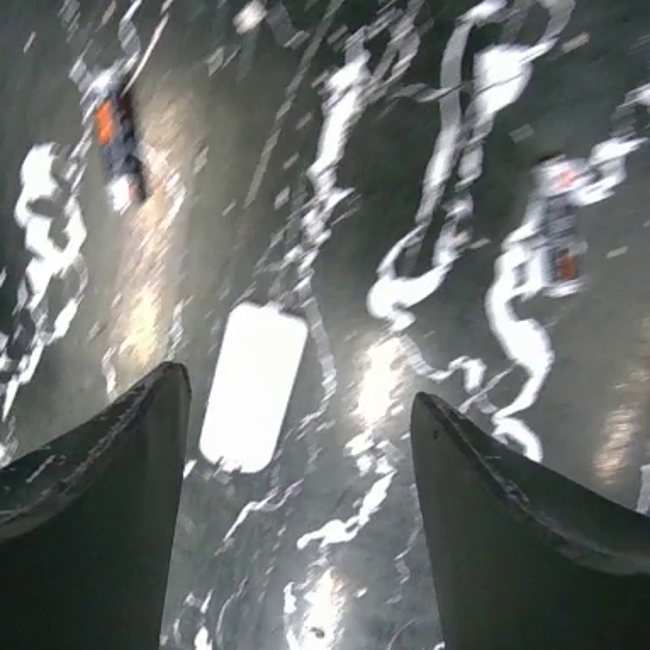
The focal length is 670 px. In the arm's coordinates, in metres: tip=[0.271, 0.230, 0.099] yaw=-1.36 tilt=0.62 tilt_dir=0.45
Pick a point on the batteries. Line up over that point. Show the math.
Batteries: pixel (121, 145)
Spot straight below the gripper: (341, 315)
Offset right in the picture ≈ -0.072 m
Offset up in the picture ≈ 0.058 m
Picture right, in the arm's axes = (cos(yaw), sin(yaw)) = (cos(-1.36), sin(-1.36)) = (0.209, -0.978)
Picture up, in the arm's axes = (-sin(yaw), cos(yaw)) = (0.978, 0.209)
Move = offset right × picture right + offset up × picture up = -0.072 × (0.209, -0.978) + 0.058 × (0.978, 0.209) = (0.042, 0.083) m
New position = tip + move = (0.271, 0.230) + (0.042, 0.083) = (0.313, 0.313) m
Distance to move = √(0.042² + 0.083²) = 0.093 m
Lined up already (within 0.02 m)? 0.093 ≥ 0.02, so no
